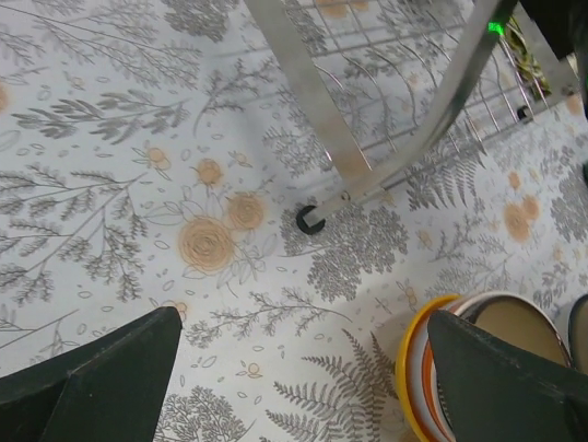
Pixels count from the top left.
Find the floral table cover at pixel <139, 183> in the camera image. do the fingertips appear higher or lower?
Lower

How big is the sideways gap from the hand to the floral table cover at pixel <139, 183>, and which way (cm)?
Left 11 cm

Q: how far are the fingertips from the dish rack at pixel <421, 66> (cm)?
42 cm

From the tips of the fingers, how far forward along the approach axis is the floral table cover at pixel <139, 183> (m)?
0.15 m

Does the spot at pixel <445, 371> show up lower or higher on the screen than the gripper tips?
Lower

